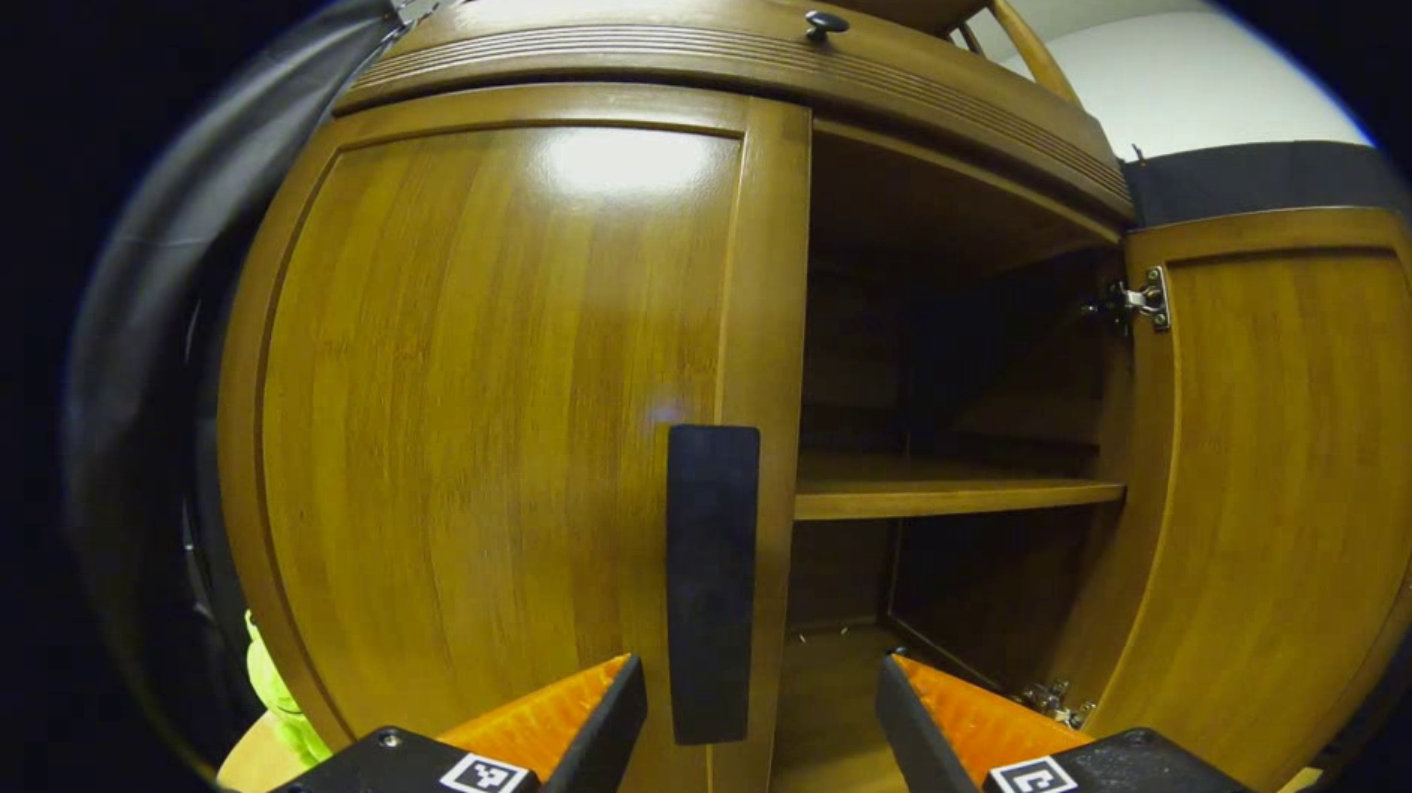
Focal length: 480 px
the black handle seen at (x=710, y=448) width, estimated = 3 cm
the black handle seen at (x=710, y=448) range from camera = 14 cm
